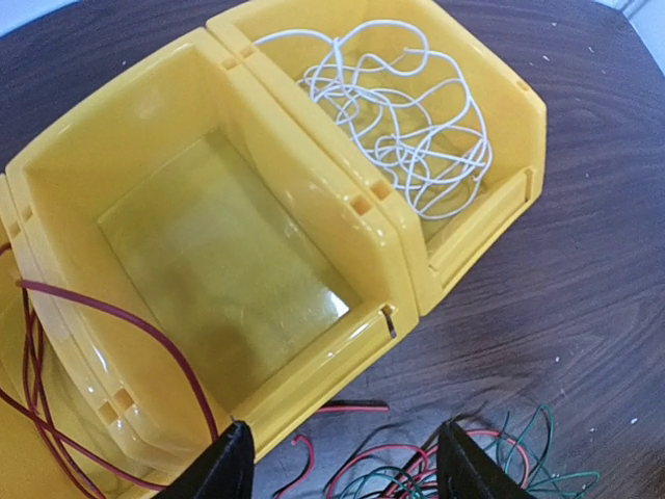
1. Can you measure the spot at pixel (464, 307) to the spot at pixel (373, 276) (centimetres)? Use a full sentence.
Taking depth into account, the spot at pixel (464, 307) and the spot at pixel (373, 276) are 8.8 centimetres apart.
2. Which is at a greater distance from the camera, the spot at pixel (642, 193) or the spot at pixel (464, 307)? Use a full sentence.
Out of the spot at pixel (642, 193) and the spot at pixel (464, 307), the one further from the camera is the spot at pixel (642, 193).
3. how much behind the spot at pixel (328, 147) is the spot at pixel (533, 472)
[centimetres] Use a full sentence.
Relative to the spot at pixel (328, 147), the spot at pixel (533, 472) is further back by 6.1 centimetres.
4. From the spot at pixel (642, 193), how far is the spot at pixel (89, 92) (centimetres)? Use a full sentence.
The distance of the spot at pixel (642, 193) from the spot at pixel (89, 92) is about 51.1 centimetres.
